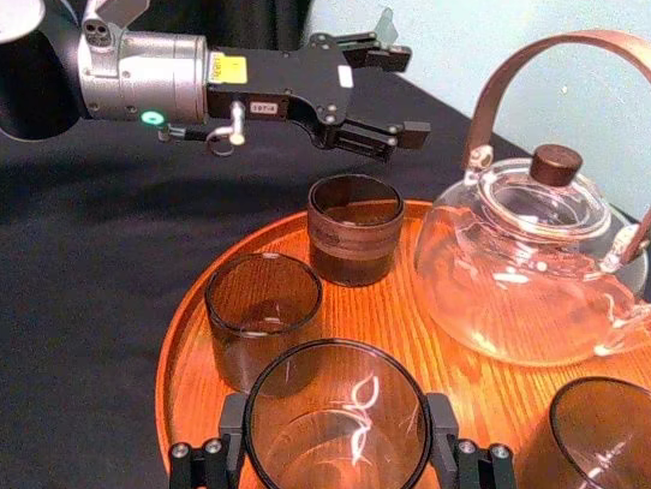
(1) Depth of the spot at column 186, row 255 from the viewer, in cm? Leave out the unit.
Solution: 38.6
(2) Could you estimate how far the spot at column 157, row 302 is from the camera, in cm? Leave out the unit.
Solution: 34.2
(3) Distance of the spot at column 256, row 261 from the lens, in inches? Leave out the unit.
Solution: 11.4
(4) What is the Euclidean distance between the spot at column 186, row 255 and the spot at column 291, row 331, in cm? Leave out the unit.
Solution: 17.3
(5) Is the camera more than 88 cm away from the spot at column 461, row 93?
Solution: no
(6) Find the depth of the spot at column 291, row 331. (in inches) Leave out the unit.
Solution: 9.7
